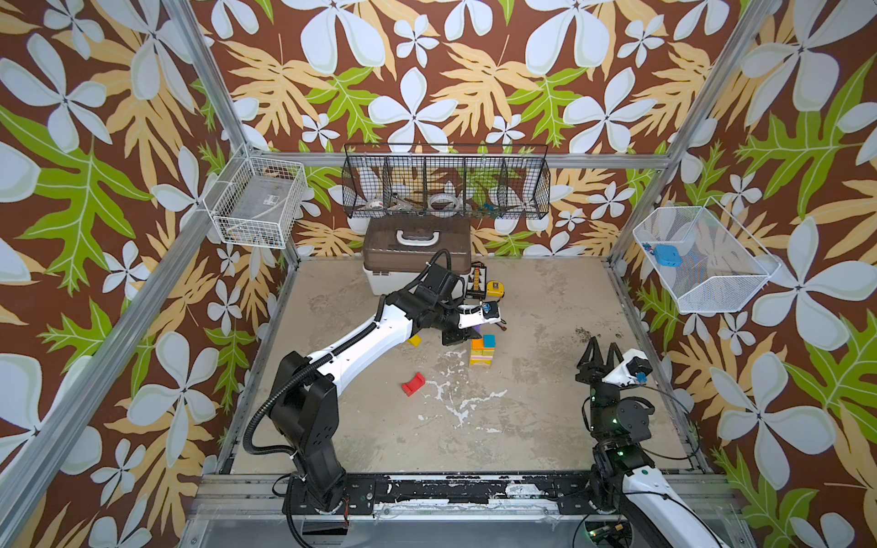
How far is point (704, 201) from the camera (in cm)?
83.9
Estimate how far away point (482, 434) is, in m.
0.846
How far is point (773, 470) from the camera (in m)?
0.668
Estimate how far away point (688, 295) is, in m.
0.707
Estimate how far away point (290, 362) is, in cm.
47.0
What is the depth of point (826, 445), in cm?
57.1
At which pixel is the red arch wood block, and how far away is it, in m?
(410, 388), 0.898 m
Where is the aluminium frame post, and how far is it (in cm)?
(622, 242), 119.4 cm
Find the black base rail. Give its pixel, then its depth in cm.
(379, 492), 76.7 cm
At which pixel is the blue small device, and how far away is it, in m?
(666, 255), 0.874 m
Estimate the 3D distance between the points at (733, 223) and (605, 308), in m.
0.417
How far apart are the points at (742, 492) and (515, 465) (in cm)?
48.8
